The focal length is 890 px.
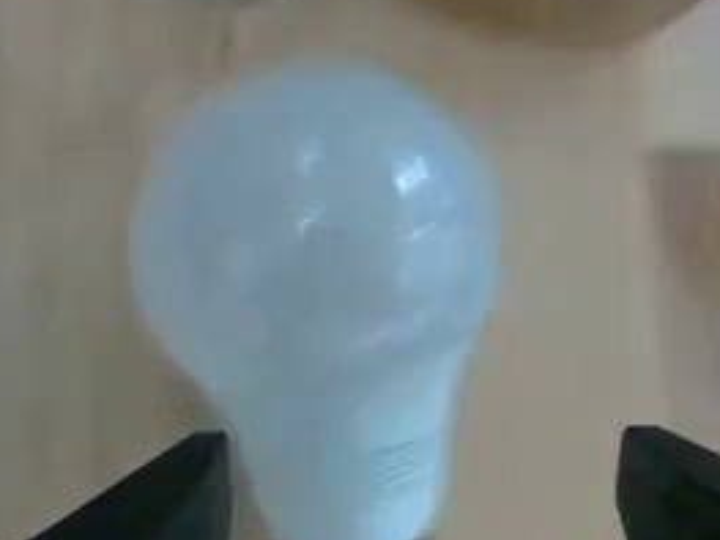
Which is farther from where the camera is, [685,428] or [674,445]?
[685,428]

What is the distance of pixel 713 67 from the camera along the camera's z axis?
0.21 m

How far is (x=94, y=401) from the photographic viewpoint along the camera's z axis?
159mm

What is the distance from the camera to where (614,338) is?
19.2 cm

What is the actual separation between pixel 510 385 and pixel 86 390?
0.274ft

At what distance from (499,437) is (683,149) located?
79mm

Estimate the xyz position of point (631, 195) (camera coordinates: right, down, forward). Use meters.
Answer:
(0.059, -0.016, 0.198)

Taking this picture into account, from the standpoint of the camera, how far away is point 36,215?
161 mm

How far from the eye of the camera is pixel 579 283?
191mm

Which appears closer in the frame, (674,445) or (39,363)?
(674,445)

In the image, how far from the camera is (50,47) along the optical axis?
0.543 ft

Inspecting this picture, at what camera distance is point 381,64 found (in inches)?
7.25

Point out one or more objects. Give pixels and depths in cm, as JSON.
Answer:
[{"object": "small white globe lightbulb", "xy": [318, 305], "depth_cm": 13.8}]

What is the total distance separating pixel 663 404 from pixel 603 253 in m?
0.04

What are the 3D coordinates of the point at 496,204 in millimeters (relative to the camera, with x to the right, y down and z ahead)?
(28, -13, 187)

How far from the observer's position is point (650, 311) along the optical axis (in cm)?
19.5

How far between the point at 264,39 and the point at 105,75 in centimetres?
3.1

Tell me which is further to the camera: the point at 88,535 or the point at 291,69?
the point at 291,69
